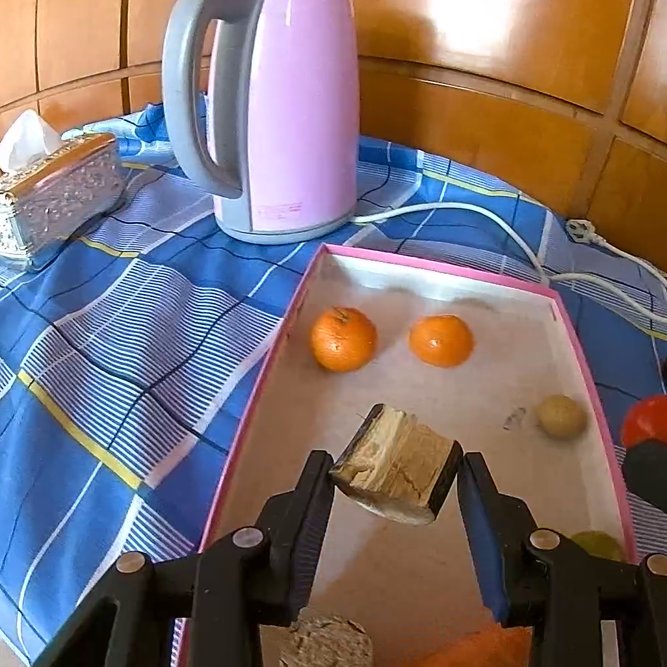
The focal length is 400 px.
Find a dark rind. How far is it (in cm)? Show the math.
Location: (398, 462)
Endpoints: (352, 439), (446, 497)
Size in the image = √((446 - 352)² + (497 - 439)²) = 110 px
Real size ≈ 3.1 cm
Distance = focal length · real size / size in the image = 400 · 3.1 / 110 = 11.3 cm
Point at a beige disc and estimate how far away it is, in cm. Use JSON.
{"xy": [325, 655], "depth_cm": 10.9}
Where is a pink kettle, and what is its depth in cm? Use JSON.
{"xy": [274, 105], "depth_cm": 24.9}
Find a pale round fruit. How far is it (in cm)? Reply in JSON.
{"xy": [561, 416], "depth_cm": 21.8}
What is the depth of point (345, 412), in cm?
21.8
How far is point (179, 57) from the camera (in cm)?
17.4
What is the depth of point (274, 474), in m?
0.180
